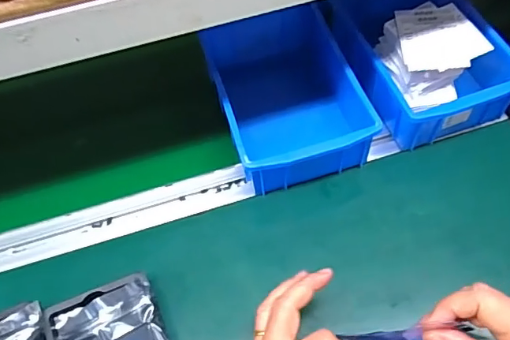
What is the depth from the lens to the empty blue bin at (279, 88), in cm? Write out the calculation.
Opposite edges: (263, 14), (319, 178)
Physical size across the view ≈ 18.0 cm
Size in the image = √((319 - 263)² + (178 - 14)²) = 173 px
Focal length ≈ 490 px
Distance from the camera = focal length · physical size / size in the image = 490 · 18.0 / 173 = 51.0 cm
